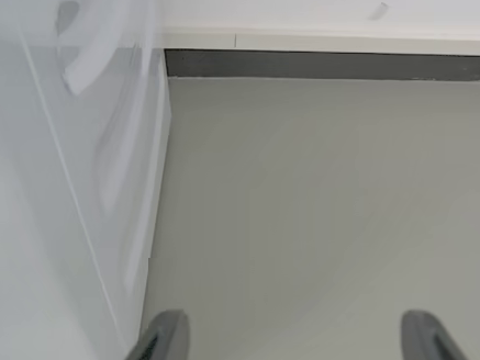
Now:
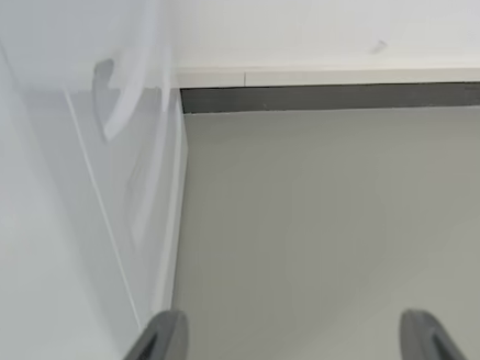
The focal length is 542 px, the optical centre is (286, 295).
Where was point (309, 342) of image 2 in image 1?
[291, 323]
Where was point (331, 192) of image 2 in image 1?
[320, 166]
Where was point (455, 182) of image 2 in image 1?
[450, 161]
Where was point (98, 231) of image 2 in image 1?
[57, 193]
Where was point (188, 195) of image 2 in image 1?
[170, 163]
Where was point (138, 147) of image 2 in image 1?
[112, 106]
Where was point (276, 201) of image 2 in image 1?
[262, 173]
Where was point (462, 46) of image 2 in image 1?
[465, 17]
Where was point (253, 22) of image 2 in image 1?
out of view
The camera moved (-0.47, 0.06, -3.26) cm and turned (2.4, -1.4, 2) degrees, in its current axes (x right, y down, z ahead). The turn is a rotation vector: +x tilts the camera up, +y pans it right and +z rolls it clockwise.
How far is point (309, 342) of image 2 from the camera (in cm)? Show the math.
Same point in image 1: (291, 323)
Lens distortion: small
With the camera's turn undone = (291, 323) rotated by (-2.4, 1.4, -2) degrees = (306, 345)
Parallax in x = 306 − 309 = -3 px, too small to triangulate
Depth by eye ≈ 60.3 cm
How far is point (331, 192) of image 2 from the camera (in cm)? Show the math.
Same point in image 1: (320, 166)
Lens distortion: small
With the camera's turn undone = (320, 166) rotated by (-2.4, 1.4, -2) degrees = (329, 188)
Parallax in y = 188 − 192 = -4 px, too small to triangulate
Depth by eye ≈ 77.1 cm
